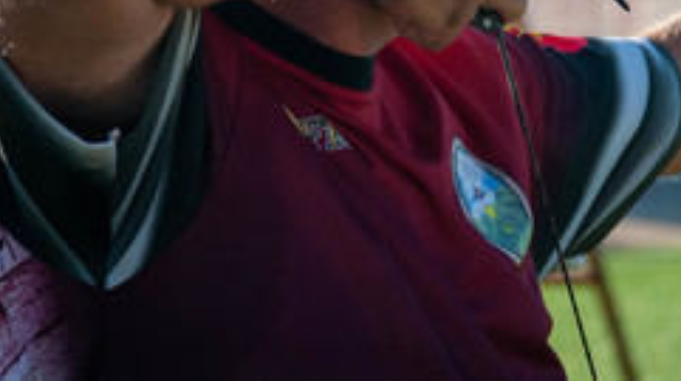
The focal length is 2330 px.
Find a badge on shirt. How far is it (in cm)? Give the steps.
Location: (493, 204)
Edge pixels: (453, 142), (524, 255)
Size in the image = √((524 − 453)² + (255 − 142)²) = 133 px
Real size ≈ 8.3 cm
Distance = focal length × real size ÷ size in the image = 2330 × 8.3 ÷ 133 = 145.4 cm
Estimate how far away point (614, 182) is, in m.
1.595
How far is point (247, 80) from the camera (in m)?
1.313
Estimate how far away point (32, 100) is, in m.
1.165
